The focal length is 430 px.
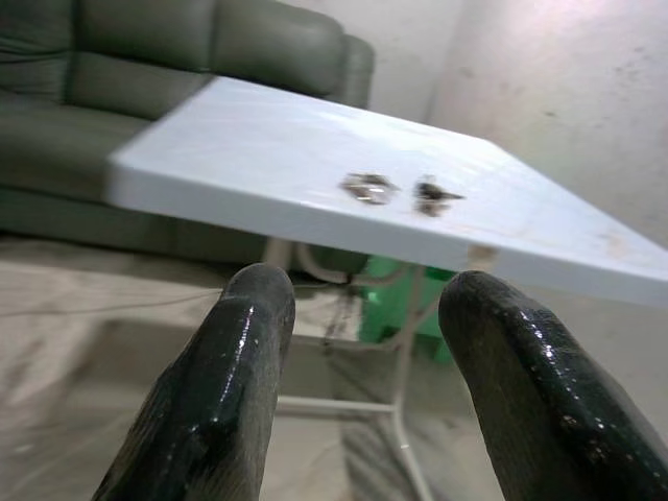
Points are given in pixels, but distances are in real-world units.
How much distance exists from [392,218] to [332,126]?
0.41 meters

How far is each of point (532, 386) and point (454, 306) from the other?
0.04 metres

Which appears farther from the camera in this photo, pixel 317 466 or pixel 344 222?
pixel 317 466

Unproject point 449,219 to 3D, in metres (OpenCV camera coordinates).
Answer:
(0.125, -0.036, 0.481)

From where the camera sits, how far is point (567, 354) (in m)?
0.07

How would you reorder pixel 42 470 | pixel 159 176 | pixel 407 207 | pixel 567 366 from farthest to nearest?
pixel 42 470 → pixel 407 207 → pixel 159 176 → pixel 567 366

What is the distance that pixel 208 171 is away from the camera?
41.8cm

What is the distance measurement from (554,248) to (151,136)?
475mm

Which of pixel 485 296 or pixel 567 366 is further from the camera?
pixel 485 296

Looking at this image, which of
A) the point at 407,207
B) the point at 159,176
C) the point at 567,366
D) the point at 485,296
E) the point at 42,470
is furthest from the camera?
the point at 42,470

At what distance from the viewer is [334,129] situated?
772 mm

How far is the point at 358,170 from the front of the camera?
1.842ft

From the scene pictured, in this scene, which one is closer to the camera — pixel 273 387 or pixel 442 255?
pixel 273 387

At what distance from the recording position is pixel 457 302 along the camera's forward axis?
0.10m

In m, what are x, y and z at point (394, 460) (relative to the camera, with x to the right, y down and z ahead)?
(0.128, 0.486, 0.987)

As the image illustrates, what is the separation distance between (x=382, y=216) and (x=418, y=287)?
554 millimetres

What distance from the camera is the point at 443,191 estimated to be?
1.829ft

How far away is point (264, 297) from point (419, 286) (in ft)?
2.94

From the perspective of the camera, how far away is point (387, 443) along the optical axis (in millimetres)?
1028

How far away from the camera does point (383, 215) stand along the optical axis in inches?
17.02

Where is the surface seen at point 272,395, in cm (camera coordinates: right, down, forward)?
(-1.3, 2.8, 8.1)

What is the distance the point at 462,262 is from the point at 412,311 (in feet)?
1.74

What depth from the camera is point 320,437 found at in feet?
3.25
